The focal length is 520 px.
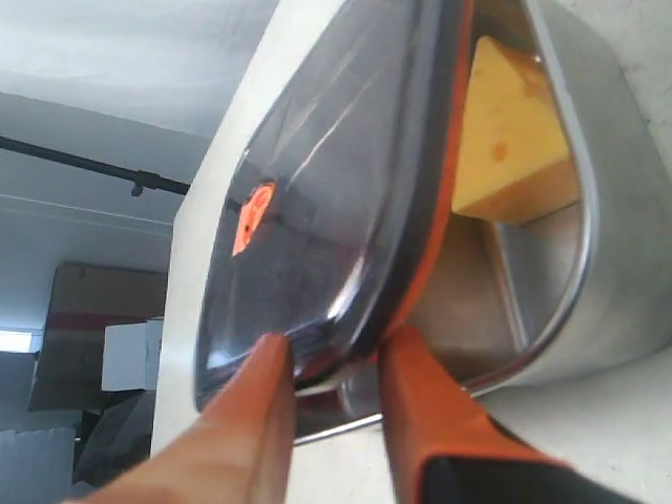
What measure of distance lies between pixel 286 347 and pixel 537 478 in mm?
56

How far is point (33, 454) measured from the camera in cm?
173.0

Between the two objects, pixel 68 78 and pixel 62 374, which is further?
pixel 62 374

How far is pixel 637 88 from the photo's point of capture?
0.564 feet

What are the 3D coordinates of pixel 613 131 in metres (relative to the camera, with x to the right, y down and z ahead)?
(0.075, -0.026, 0.141)

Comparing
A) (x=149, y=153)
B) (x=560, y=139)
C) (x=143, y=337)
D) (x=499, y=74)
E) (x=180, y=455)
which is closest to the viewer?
(x=180, y=455)

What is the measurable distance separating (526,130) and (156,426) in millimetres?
693

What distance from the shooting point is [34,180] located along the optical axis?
141.6cm

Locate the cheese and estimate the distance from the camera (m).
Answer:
(509,126), 0.180 m

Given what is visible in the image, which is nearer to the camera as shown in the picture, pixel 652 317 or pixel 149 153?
pixel 652 317

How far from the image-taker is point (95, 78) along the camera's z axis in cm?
76.7

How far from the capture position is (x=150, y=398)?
1.47 m

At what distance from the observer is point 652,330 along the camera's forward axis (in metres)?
0.14

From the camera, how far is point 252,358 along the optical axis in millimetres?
102

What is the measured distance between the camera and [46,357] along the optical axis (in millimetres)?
1736

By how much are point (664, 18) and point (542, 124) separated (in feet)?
0.17

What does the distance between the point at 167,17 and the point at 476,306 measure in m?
0.64

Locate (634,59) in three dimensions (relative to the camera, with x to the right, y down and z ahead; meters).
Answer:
(0.100, -0.057, 0.175)
